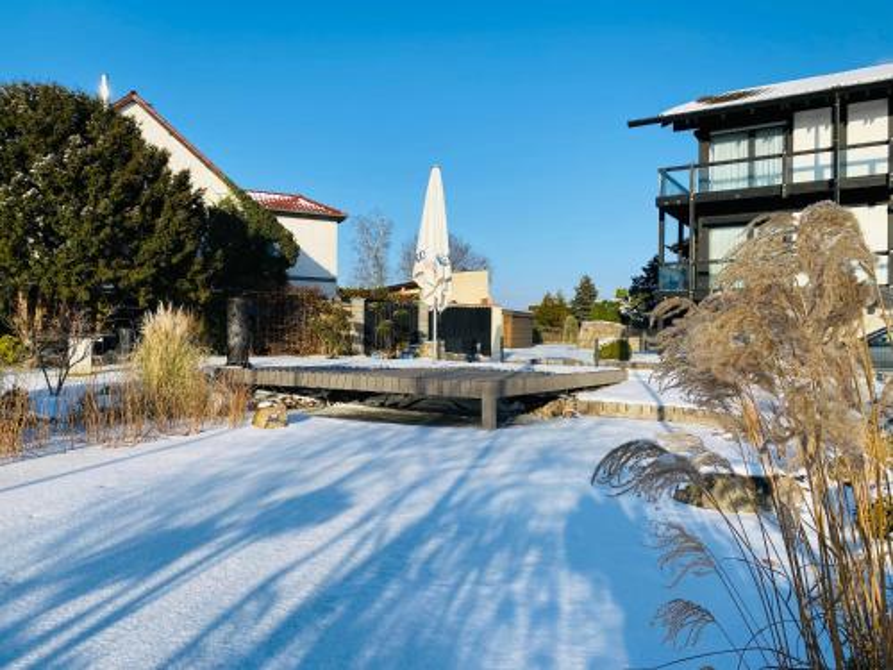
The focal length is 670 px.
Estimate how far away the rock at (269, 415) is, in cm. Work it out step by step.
Opposite edges: (252, 418), (287, 417)
True span ≈ 34.5 cm
Apparent span = √((287 - 252)² + (418 - 417)²) = 35 px
Distance = focal length · true span / apparent span = 670 · 34.5 / 35 = 660.4 cm
